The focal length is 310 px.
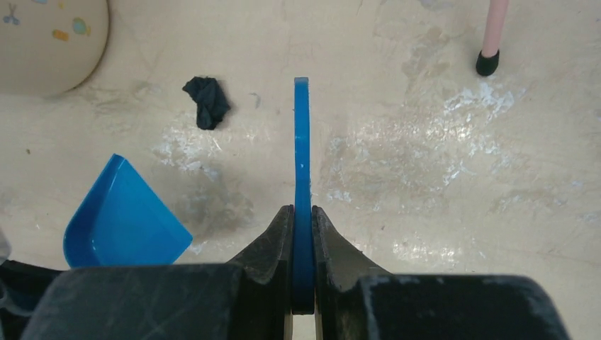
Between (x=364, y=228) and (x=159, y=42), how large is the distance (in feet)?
1.14

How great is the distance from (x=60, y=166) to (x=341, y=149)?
403 mm

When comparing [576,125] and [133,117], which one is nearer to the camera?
[576,125]

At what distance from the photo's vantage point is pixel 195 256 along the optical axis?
405mm

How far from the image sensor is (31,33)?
0.31 metres

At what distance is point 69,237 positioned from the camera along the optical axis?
0.30 meters

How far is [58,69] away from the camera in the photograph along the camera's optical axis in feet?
1.21

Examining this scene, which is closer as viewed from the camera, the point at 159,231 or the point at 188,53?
the point at 159,231

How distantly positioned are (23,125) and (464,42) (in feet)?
1.96

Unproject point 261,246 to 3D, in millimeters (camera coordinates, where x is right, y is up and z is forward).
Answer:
(-14, -22, 95)

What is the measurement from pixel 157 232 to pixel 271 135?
0.534 feet

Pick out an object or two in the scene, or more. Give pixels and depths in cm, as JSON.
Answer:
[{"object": "blue hand brush", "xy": [301, 142], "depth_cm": 15.5}, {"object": "beige table", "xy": [425, 177], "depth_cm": 33.9}]

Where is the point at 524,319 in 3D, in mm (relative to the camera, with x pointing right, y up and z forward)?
(23, -15, 32)

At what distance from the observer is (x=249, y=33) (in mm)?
366

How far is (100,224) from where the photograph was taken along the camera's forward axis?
0.31m

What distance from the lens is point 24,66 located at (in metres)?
0.34

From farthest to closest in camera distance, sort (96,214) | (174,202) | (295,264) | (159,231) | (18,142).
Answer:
(18,142) → (174,202) → (96,214) → (159,231) → (295,264)

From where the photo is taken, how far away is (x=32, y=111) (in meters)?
0.44
